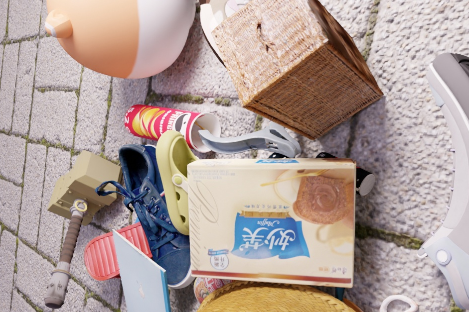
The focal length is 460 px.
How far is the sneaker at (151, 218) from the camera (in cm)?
84.0
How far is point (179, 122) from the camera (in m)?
0.837
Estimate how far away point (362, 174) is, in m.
0.593
